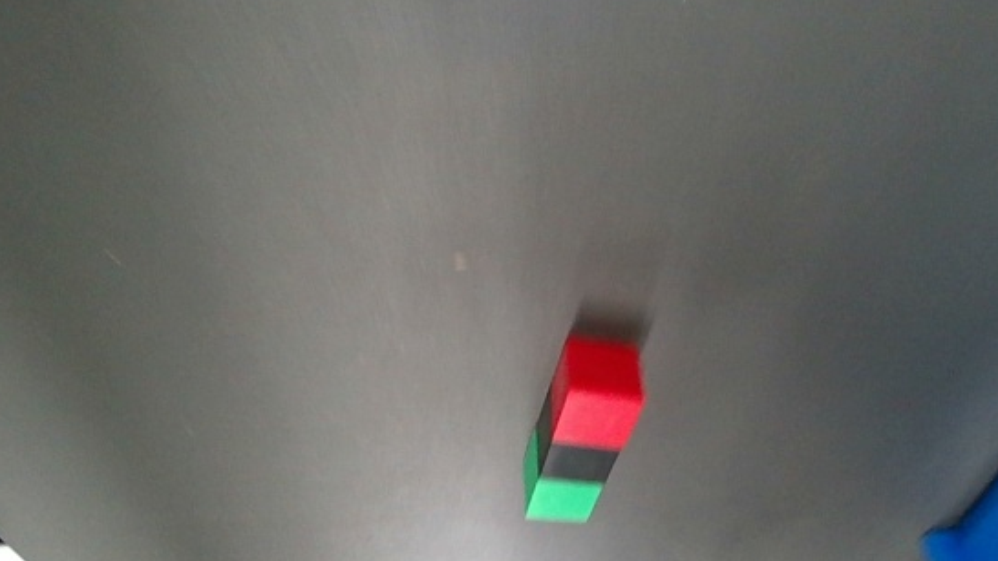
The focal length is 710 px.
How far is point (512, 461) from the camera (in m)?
0.398
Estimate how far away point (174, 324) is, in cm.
31.1
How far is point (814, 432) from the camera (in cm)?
39.1
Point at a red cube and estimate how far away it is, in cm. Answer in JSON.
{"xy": [596, 395], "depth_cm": 30.4}
